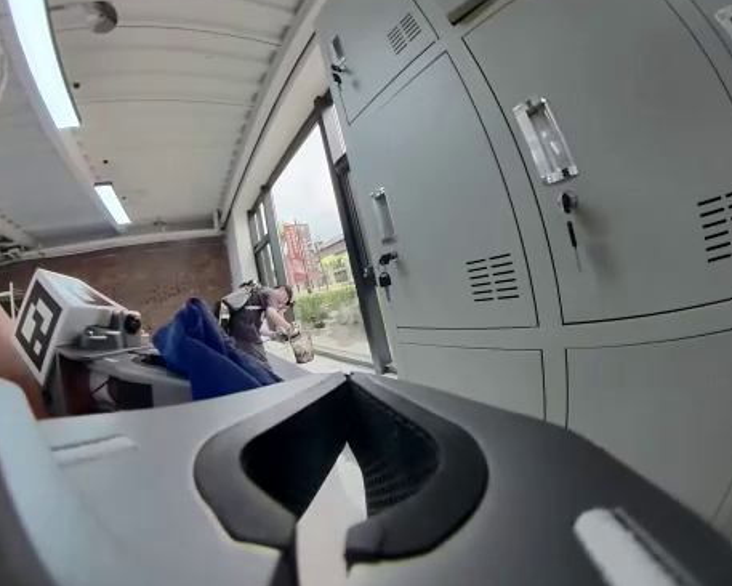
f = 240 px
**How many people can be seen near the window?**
There is one person near the window.

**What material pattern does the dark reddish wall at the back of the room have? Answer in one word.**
Brick

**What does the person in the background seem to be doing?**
They seem to be leaning forward and handling a bag or similar item in front of them.

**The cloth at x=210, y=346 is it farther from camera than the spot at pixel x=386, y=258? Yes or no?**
no

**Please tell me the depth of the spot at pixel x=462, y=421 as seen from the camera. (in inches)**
2.8

